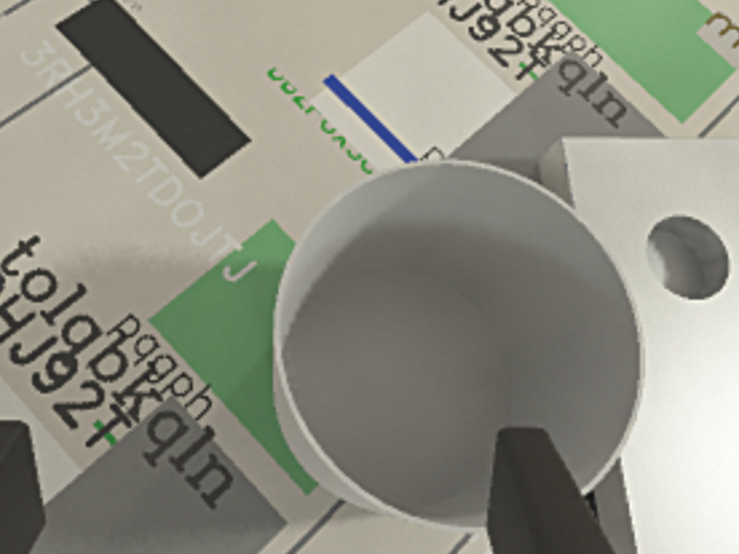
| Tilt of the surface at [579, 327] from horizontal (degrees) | 87° |
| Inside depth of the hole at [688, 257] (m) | 0.012 metres |
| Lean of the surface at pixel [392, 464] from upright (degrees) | 90° |
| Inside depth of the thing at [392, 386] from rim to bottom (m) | 0.063 metres |
